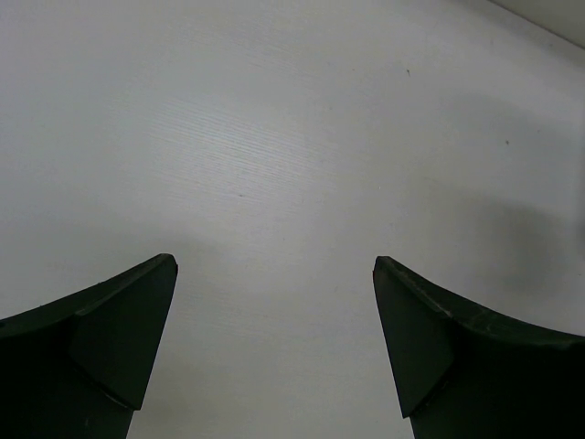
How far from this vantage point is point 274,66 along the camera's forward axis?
452mm

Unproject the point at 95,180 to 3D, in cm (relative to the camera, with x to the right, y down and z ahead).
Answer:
(-20.6, -4.6, 38.6)

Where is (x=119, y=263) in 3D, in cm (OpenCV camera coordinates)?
(-18.2, 4.5, 39.1)

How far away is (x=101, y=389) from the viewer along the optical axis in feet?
0.31

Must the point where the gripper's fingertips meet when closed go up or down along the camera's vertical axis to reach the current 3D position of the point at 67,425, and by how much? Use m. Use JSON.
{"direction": "down", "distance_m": 0.030}

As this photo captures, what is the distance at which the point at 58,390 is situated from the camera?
0.08 meters

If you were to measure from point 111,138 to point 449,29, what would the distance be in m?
0.51

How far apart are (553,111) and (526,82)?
0.07 m

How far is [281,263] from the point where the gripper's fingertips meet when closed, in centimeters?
29.9

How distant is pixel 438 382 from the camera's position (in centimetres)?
8.7

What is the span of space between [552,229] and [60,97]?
2.404ft

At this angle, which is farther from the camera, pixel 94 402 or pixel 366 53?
pixel 366 53

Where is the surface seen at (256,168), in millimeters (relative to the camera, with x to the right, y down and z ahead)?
(-36, -66, 441)

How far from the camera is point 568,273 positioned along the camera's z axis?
0.60 m

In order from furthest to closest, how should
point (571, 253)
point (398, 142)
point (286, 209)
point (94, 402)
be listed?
point (571, 253), point (398, 142), point (286, 209), point (94, 402)

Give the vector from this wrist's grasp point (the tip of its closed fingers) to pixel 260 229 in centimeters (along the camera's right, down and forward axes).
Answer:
(-2.6, -0.9, 29.0)

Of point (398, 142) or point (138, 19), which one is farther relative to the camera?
point (398, 142)

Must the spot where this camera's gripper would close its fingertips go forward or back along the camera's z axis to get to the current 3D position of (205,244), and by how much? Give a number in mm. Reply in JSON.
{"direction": "forward", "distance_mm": 270}

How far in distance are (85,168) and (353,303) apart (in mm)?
358

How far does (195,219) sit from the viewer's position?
16.41 inches

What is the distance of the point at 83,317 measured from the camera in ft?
0.28

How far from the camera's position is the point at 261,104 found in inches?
17.56

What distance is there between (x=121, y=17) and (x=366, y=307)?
0.46 meters

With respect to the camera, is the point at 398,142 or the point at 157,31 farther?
the point at 398,142

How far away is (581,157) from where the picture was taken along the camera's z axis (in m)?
0.62

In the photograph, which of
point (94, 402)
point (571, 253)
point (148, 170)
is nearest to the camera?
point (94, 402)

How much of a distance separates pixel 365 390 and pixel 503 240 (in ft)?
1.04
